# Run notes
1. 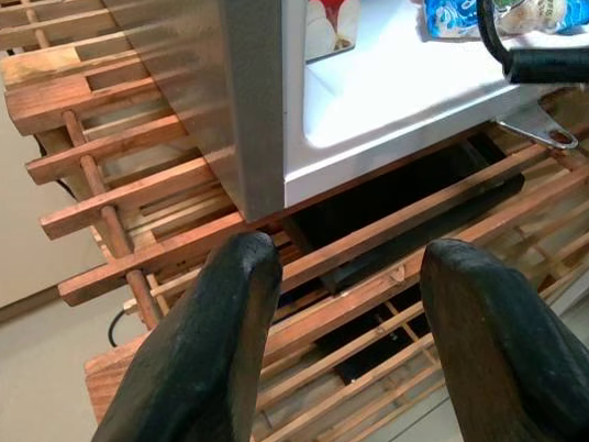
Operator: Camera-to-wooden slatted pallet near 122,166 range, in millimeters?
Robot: 289
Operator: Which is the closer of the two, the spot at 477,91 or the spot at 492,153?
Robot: spot at 477,91
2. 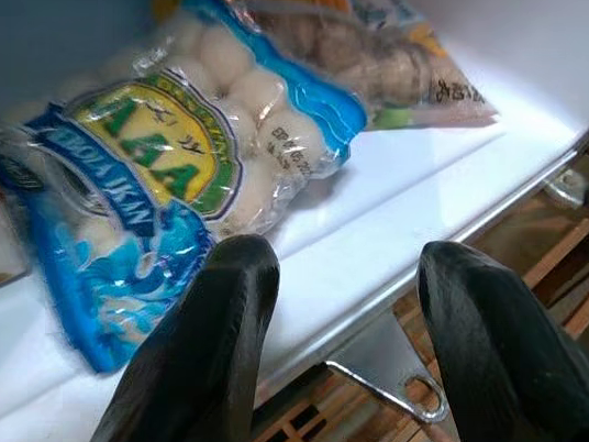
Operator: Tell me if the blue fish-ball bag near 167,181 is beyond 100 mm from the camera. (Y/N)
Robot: Y.
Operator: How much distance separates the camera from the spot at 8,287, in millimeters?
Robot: 141
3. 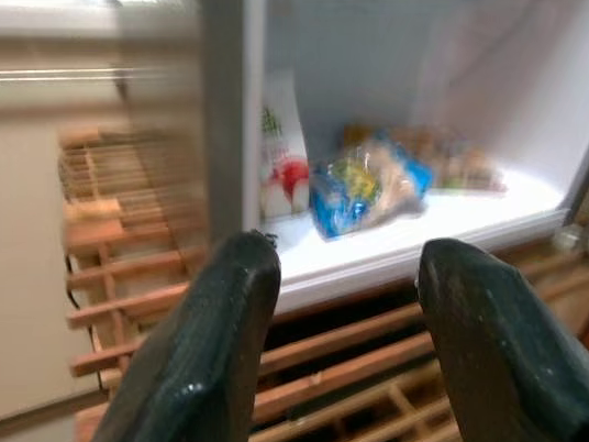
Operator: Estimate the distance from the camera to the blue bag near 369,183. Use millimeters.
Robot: 393
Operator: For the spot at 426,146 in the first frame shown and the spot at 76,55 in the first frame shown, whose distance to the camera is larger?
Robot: spot at 76,55 in the first frame shown
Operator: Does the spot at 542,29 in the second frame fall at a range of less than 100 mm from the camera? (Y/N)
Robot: N.
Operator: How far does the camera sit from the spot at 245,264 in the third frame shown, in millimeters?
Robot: 78
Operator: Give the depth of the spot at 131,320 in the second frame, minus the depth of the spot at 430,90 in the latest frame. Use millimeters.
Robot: -371
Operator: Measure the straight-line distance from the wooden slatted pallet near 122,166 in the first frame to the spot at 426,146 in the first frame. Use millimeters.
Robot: 193
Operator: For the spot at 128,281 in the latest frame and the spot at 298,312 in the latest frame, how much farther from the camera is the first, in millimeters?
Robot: 49
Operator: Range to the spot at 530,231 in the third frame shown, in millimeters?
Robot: 408
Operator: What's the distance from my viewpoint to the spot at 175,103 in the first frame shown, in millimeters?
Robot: 272
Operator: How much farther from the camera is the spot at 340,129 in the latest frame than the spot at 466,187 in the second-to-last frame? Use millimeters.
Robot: 257
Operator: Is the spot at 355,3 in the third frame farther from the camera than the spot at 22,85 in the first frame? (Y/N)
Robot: Y.
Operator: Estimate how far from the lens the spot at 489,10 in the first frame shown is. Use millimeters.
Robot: 169
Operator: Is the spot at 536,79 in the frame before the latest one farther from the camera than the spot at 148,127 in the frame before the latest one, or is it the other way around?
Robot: spot at 536,79 in the frame before the latest one
